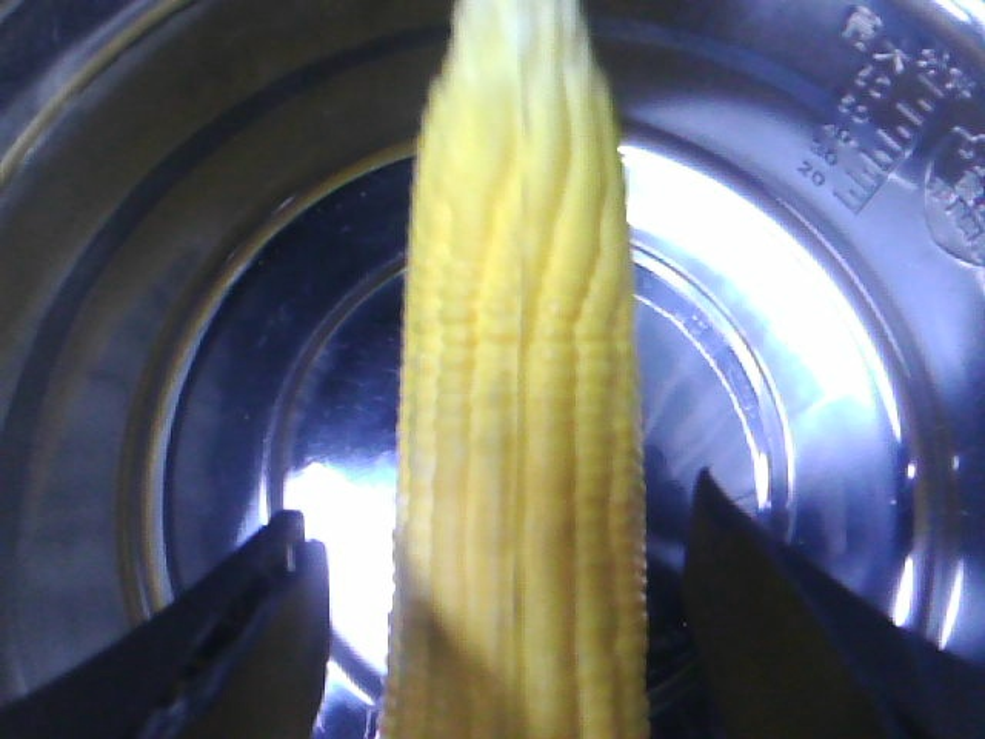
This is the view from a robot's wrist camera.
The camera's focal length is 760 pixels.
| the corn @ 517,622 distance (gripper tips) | 1.7 cm |
